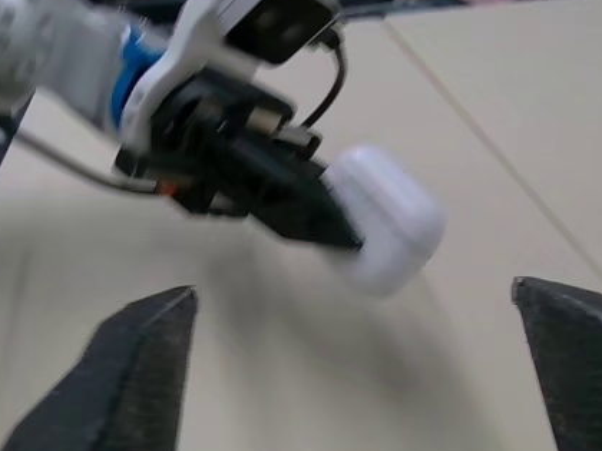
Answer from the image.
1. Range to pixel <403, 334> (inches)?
11.5 inches
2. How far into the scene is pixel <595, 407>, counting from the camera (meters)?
0.073 meters
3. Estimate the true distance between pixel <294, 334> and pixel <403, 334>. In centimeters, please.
5.9 centimeters
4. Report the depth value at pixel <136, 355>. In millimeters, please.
71 millimeters
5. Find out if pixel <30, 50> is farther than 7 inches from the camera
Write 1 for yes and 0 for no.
1
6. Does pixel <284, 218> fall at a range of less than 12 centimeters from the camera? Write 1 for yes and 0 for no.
0
